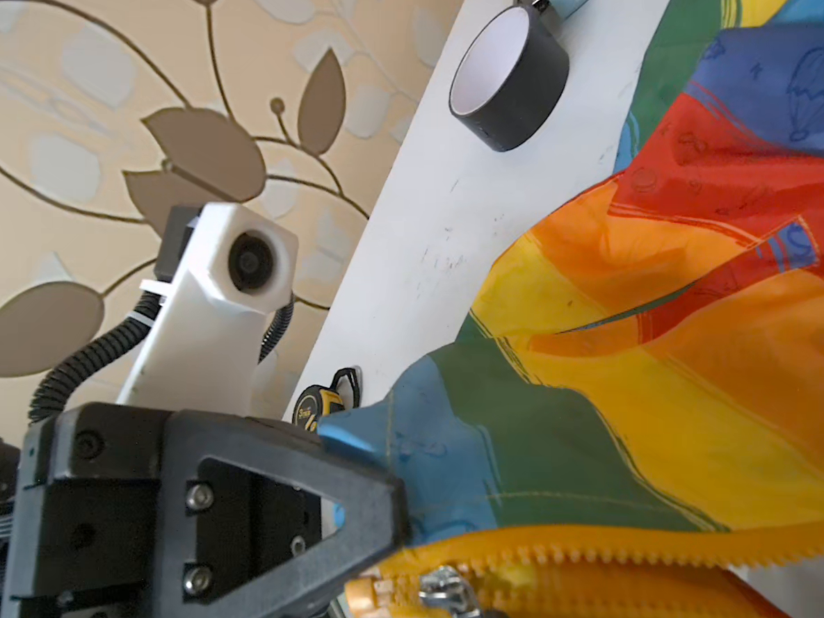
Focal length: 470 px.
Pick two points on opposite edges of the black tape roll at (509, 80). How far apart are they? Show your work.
Physical size ~ 9.1 cm
Edges: (473, 42), (551, 113)
Apparent size = sqrt((551 - 473)**2 + (113 - 42)**2) = 105 px
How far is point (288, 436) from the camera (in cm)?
13.4
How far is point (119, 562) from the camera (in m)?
0.141
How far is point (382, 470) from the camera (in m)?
0.121
